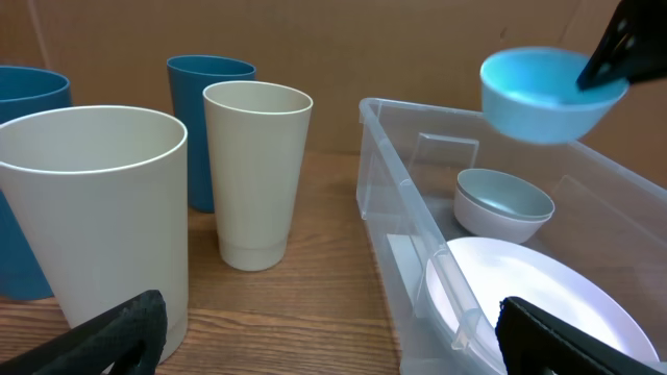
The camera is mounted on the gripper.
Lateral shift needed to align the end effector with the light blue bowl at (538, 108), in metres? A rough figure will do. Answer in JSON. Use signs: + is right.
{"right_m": 0.18}

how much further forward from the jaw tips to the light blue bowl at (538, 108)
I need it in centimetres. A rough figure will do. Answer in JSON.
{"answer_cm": 22}

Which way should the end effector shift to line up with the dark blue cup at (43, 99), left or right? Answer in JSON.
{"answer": "left"}

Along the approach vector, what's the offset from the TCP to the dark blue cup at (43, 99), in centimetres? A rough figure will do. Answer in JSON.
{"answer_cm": 15}

